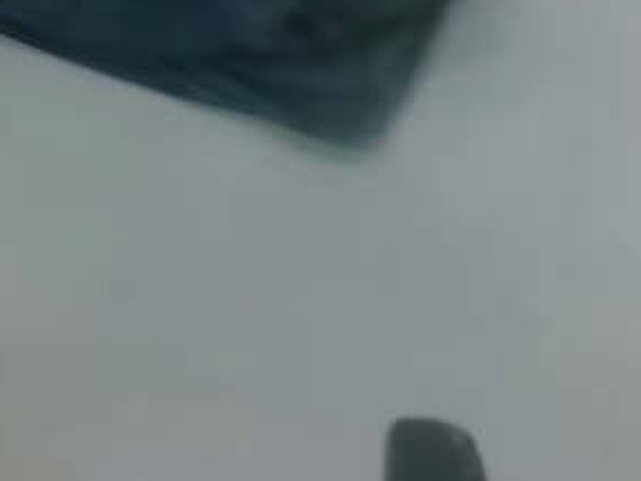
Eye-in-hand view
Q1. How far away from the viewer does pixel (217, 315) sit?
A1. Approximately 497 mm.

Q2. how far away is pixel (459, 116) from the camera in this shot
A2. Approximately 549 mm.

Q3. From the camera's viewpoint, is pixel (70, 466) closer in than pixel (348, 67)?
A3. Yes.

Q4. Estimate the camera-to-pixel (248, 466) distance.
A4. Approximately 466 mm.

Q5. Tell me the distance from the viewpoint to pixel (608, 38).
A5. Approximately 572 mm.

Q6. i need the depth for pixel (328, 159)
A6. Approximately 536 mm.

